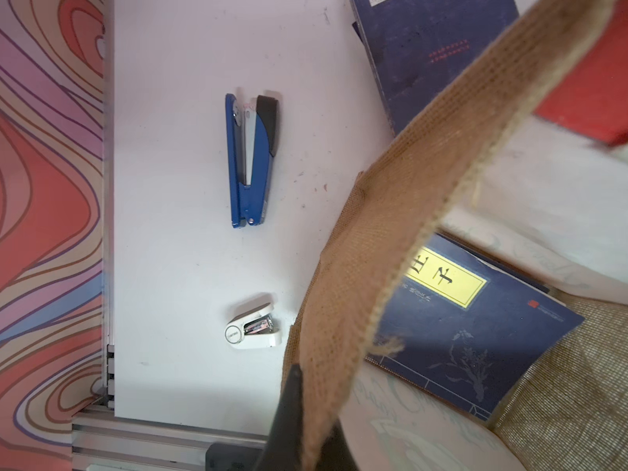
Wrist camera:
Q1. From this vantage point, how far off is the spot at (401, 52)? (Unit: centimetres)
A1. roughly 27.3 centimetres

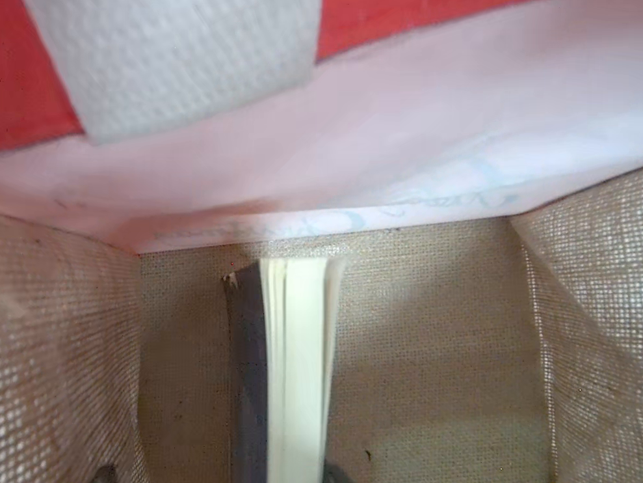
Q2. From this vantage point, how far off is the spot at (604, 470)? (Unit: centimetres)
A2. roughly 25.6 centimetres

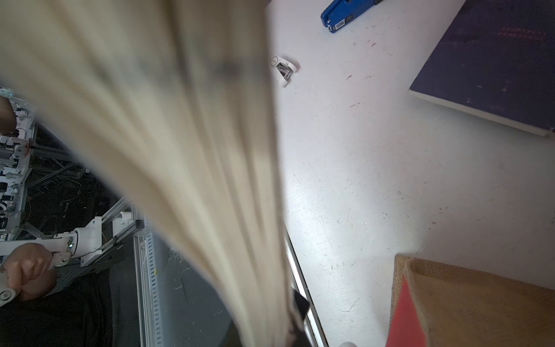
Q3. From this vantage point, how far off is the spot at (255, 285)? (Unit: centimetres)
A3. roughly 6.2 centimetres

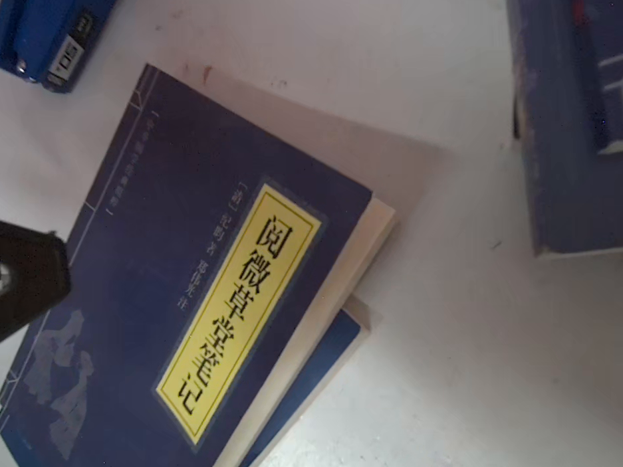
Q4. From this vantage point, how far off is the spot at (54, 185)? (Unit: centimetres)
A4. roughly 24.3 centimetres

